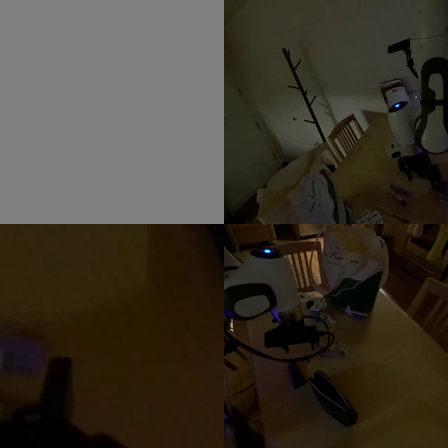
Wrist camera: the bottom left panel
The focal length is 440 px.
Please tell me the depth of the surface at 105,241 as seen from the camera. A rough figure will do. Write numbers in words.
twenty-three centimetres
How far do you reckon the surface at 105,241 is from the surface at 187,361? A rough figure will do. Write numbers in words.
eight centimetres
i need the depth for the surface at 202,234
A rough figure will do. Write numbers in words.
twenty-three centimetres
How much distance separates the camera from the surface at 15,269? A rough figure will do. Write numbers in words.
twenty-three centimetres
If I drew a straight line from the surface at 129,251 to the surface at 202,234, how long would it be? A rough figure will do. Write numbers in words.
four centimetres
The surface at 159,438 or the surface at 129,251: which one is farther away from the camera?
the surface at 159,438
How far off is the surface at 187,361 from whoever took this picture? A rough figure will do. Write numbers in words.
twenty-five centimetres
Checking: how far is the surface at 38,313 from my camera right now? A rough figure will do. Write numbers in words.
twenty-four centimetres
